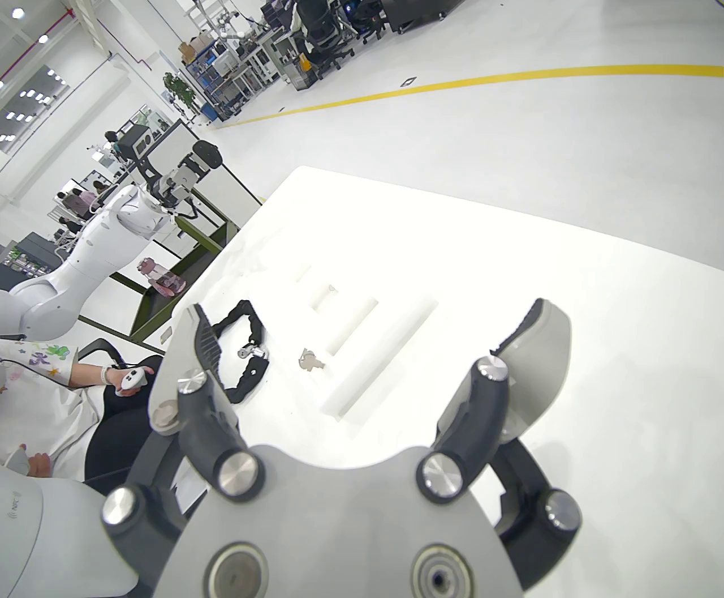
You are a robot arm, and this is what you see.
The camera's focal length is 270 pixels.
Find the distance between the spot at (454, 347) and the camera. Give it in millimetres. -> Maybe 312 mm.
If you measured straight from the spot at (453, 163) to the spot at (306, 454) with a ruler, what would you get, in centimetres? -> I'd say 152.9 cm.
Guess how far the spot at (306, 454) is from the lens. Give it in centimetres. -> That's 34.9 cm.
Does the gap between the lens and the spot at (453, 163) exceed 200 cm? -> No.
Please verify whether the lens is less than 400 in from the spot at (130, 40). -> Yes.
